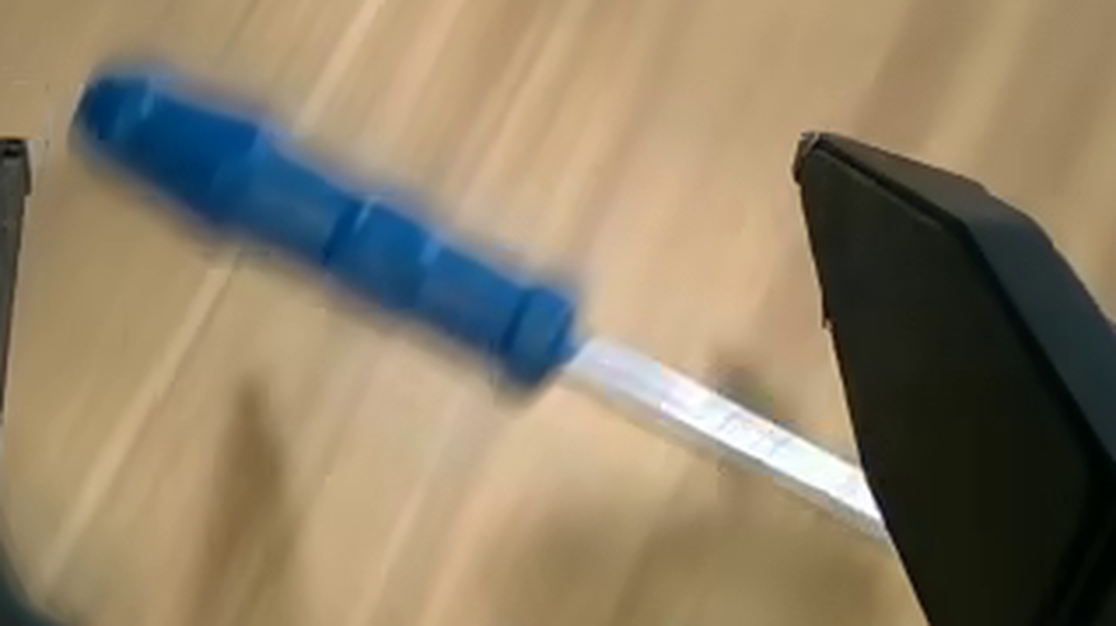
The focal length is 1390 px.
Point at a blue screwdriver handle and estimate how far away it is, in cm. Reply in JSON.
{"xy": [197, 148], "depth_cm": 22.9}
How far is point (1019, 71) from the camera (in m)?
0.224
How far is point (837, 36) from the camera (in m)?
0.231
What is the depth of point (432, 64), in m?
0.241
